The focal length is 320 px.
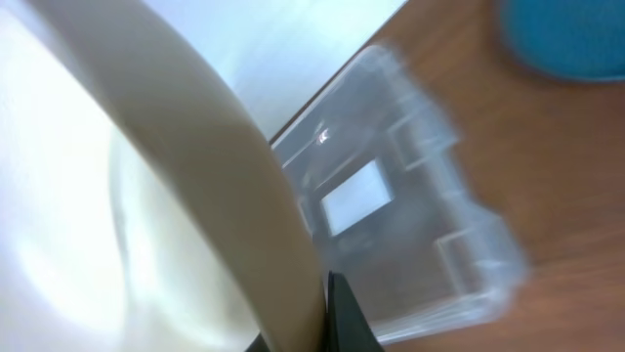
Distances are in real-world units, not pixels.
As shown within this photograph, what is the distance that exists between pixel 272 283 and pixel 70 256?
132mm

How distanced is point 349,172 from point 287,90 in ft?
0.706

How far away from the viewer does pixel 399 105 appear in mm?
458

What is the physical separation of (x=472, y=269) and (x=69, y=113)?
37.7 cm

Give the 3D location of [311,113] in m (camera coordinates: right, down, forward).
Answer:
(0.003, -0.117, 0.612)

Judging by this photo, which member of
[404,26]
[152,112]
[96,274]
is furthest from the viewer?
[404,26]

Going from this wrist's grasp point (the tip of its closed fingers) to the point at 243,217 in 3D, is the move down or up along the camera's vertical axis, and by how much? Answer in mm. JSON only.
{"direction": "up", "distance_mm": 26}

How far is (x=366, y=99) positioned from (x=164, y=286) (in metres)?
0.436

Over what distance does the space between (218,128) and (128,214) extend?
0.282 ft

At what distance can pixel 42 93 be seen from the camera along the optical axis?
0.113 m

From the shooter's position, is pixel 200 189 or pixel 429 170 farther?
pixel 429 170

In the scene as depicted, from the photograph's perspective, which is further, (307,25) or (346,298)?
(307,25)

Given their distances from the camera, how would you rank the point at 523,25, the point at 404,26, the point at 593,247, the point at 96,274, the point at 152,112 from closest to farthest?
the point at 152,112, the point at 96,274, the point at 593,247, the point at 523,25, the point at 404,26

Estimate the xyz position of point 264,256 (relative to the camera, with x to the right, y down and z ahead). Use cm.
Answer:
(-1.0, 1.8, 6.8)

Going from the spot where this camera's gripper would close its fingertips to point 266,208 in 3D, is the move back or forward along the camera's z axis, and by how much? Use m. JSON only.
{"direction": "back", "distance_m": 0.021}

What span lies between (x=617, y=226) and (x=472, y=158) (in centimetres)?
14.0

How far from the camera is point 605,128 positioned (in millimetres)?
283

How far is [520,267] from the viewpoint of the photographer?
1.028 feet

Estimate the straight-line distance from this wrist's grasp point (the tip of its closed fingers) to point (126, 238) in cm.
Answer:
9.0

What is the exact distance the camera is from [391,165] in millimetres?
452

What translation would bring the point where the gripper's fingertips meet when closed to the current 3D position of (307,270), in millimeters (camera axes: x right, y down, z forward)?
(0, -11, -15)

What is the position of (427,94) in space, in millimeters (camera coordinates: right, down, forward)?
(160, -109, 429)

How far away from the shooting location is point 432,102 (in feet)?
1.374

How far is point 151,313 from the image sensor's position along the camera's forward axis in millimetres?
149

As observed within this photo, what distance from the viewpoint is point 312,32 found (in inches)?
20.00

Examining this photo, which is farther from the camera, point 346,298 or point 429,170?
point 429,170

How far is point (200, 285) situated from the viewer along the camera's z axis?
13.1 centimetres
